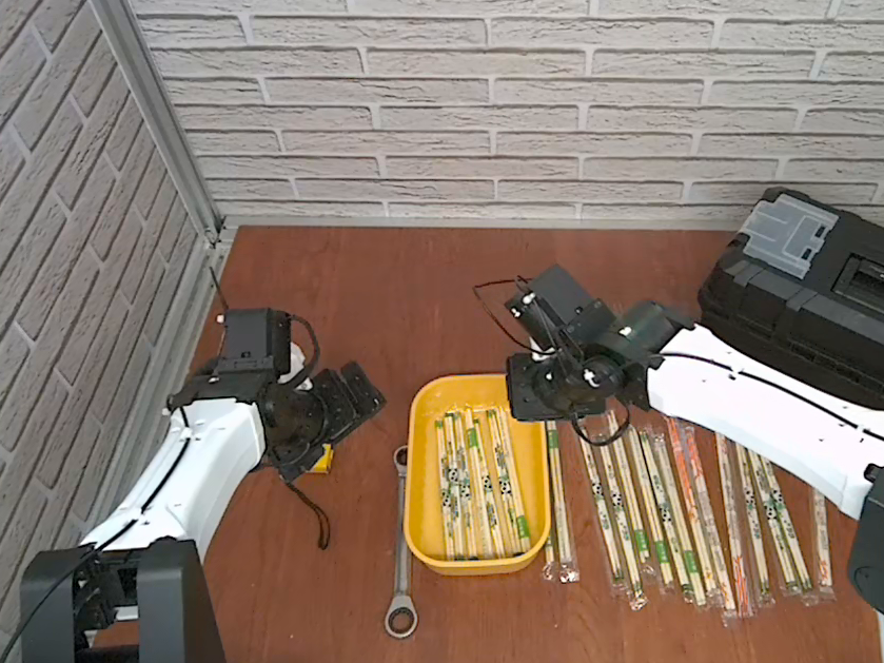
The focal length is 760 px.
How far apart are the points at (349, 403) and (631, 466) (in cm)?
37.2
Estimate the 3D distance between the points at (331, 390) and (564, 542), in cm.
32.8
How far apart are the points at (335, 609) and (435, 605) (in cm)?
11.3
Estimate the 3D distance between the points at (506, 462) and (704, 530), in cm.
25.4
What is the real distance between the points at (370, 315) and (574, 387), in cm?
51.3
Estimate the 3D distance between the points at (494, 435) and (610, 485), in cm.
16.1
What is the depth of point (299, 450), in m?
0.77
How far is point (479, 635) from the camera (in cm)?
83.9
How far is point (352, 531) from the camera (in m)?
0.92
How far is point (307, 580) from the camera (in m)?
0.88
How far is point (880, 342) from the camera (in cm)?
88.9
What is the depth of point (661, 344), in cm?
60.4
